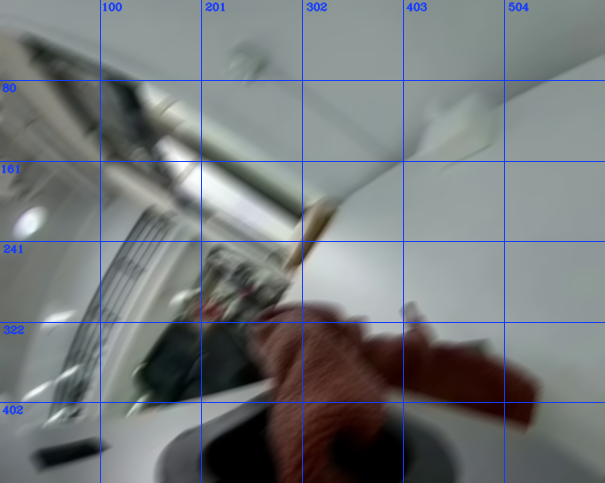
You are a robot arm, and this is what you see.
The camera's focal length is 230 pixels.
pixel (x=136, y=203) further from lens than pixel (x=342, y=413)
Yes
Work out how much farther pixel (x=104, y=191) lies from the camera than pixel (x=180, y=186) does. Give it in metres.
0.95
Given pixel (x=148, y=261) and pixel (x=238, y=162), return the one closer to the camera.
pixel (x=238, y=162)
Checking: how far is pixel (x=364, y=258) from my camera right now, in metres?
0.42
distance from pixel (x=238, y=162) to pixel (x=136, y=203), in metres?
3.93
